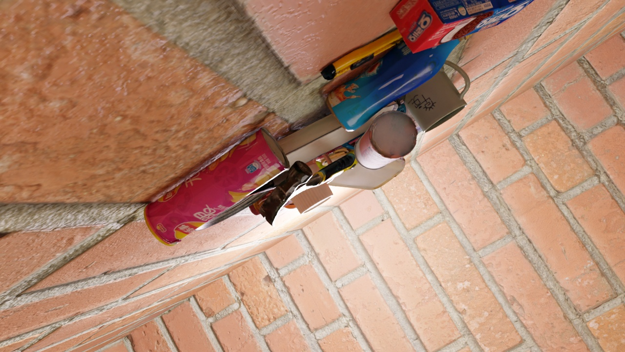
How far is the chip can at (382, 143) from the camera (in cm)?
72.8
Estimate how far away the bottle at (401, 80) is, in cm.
62.2
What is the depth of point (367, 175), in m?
0.940
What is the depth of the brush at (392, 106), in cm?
86.1
